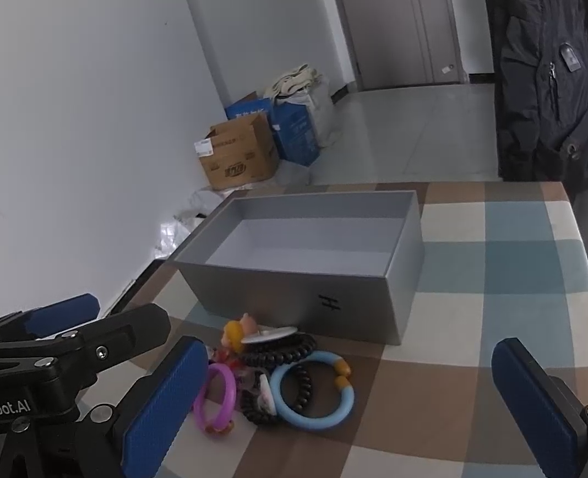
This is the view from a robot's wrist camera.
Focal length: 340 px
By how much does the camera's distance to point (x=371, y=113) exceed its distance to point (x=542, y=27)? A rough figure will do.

About 169 cm

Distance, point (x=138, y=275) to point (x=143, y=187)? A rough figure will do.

About 31 cm

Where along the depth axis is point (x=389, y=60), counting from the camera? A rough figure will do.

About 224 cm

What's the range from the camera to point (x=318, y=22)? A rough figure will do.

About 207 cm

